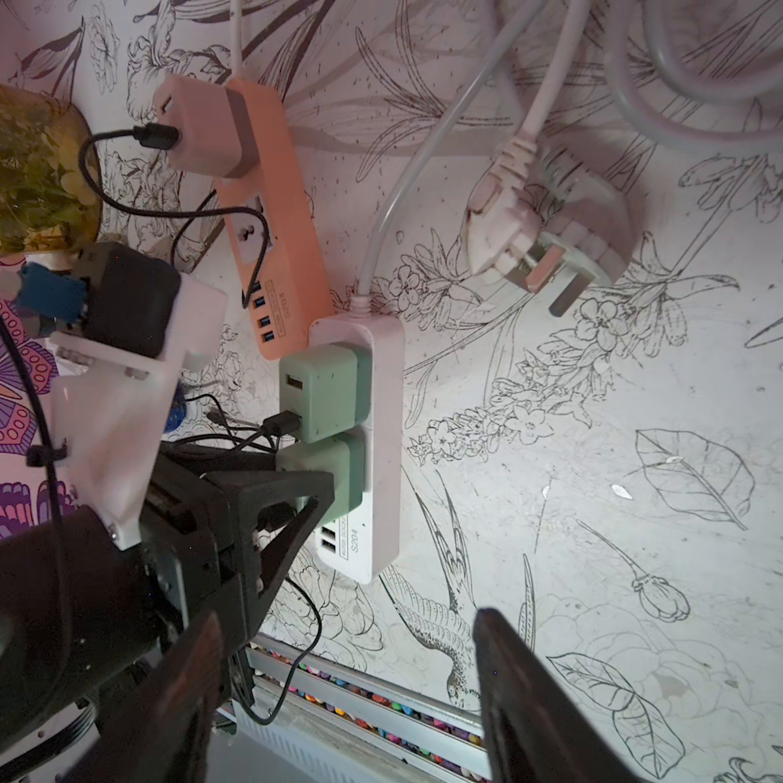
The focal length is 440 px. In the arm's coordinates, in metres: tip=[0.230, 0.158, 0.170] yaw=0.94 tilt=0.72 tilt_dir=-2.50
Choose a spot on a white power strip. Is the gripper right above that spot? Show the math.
White power strip: at (367, 528)
Going straight down, the gripper lands at: (566, 424)
Error right in the picture: about -0.096 m
Error up in the picture: about -0.077 m
Picture right, in the arm's axes = (cos(yaw), sin(yaw)) = (cos(0.94), sin(0.94)) = (0.590, 0.808)
Picture up, in the arm's axes = (-sin(yaw), cos(yaw)) = (-0.808, 0.590)
Move = error right * picture right + error up * picture up = -0.096 * (0.590, 0.808) + (-0.077) * (-0.808, 0.590) = (0.006, -0.123) m
Goal = tip + move = (0.230, 0.158) + (0.006, -0.123) = (0.236, 0.035) m
Length of the move = sqrt(0.006^2 + (-0.123)^2) = 0.123 m
Lined up (within 0.02 m)? 0.123 >= 0.02, so no
